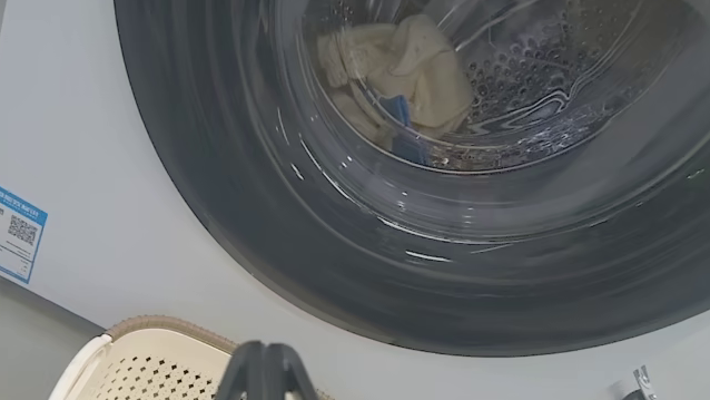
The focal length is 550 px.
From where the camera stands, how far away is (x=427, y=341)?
1.424ft

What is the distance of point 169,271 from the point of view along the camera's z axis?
1.519 feet

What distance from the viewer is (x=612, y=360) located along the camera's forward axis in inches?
18.06

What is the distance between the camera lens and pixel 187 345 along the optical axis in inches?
17.62

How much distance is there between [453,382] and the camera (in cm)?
49.2

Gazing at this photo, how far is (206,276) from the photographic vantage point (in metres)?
0.465

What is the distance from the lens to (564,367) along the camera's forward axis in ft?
1.531
